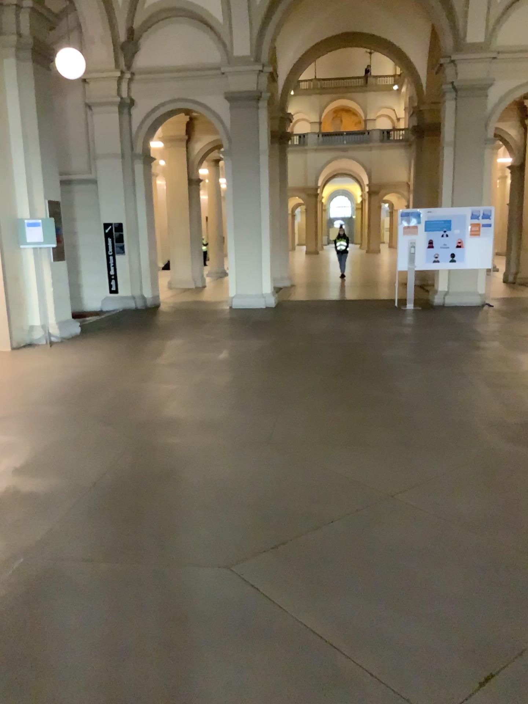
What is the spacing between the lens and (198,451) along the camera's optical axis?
13.7ft

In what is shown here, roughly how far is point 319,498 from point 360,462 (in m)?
0.62

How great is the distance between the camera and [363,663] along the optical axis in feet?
6.91

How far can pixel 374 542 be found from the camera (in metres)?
2.93

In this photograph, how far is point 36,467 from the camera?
12.9 ft

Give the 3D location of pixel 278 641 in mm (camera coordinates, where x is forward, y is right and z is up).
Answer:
(2229, 56, -1124)

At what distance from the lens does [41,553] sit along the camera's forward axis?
288 cm

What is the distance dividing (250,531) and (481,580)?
1130 mm

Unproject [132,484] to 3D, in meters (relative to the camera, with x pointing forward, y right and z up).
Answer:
(3.65, -0.81, -0.87)

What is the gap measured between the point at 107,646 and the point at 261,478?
5.33ft

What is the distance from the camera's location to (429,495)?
11.3 ft

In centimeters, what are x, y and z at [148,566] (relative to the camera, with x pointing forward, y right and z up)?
(274, -53, -103)

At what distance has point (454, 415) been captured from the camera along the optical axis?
4.84 m

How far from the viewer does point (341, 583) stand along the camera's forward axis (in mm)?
2582

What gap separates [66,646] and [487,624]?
163 centimetres

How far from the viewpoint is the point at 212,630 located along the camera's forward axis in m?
2.30
